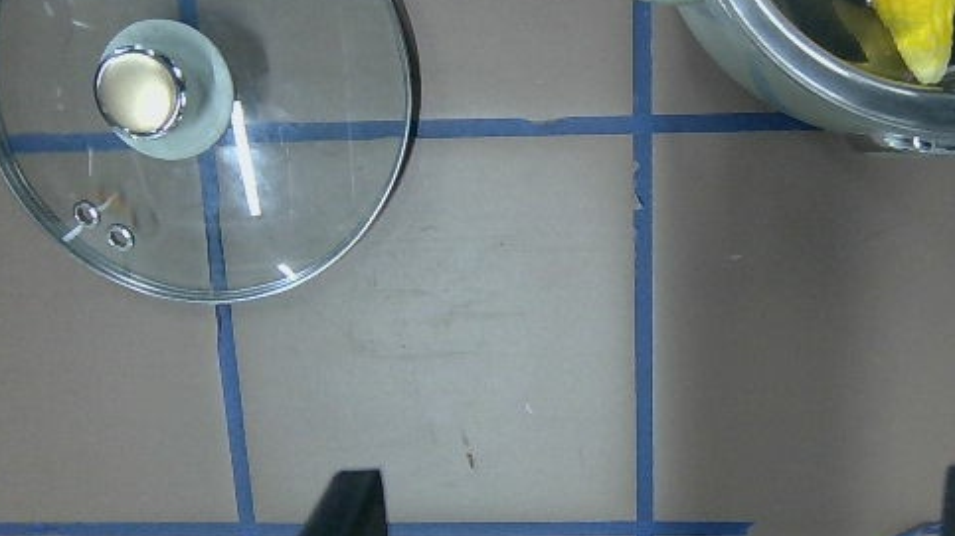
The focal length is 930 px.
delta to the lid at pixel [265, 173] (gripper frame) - left by 19.9 centimetres, then up by 1.8 centimetres, then forward by 35.2 centimetres
